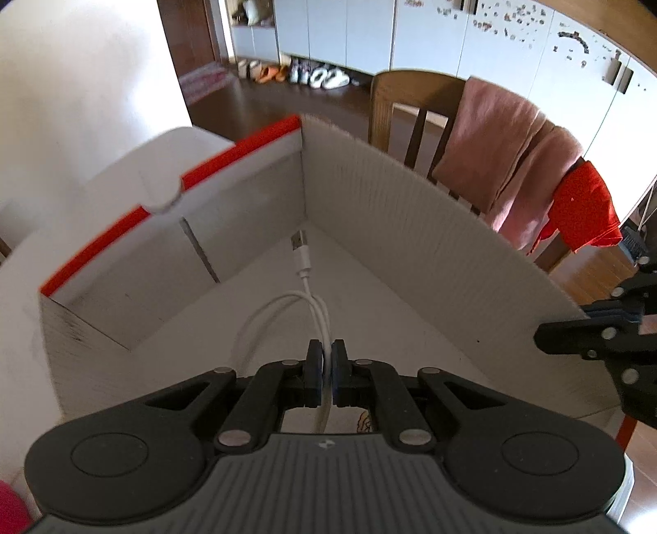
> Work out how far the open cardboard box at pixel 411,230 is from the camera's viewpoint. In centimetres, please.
17.4
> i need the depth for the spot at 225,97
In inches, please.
77.4
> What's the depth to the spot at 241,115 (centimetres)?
178.0
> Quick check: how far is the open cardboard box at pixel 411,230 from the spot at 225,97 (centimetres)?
236.8
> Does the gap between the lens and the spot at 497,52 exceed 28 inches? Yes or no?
Yes.
